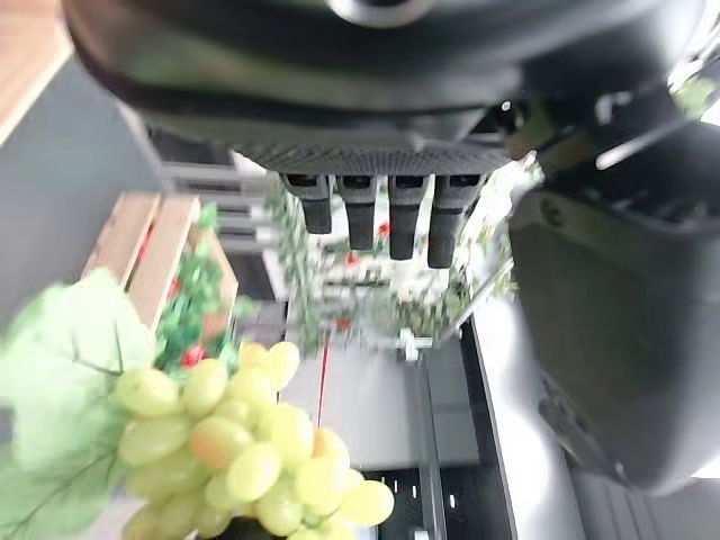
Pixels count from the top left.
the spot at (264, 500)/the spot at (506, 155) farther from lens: the spot at (264, 500)
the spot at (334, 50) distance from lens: 0.04 m
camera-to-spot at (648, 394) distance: 0.06 m
